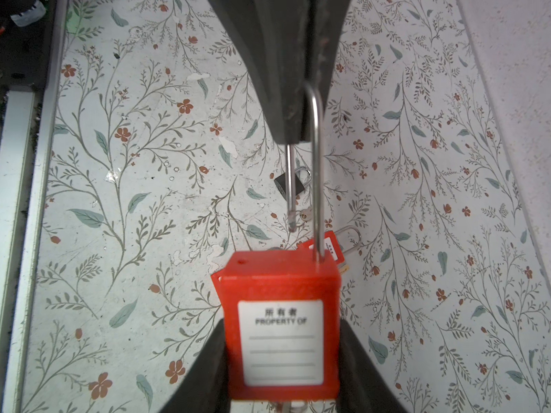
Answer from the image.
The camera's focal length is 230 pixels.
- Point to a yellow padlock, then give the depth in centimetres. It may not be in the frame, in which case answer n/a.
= n/a
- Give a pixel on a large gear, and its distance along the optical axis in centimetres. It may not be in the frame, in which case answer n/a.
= n/a
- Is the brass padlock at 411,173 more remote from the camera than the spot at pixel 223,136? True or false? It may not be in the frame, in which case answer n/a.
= n/a
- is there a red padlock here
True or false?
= true
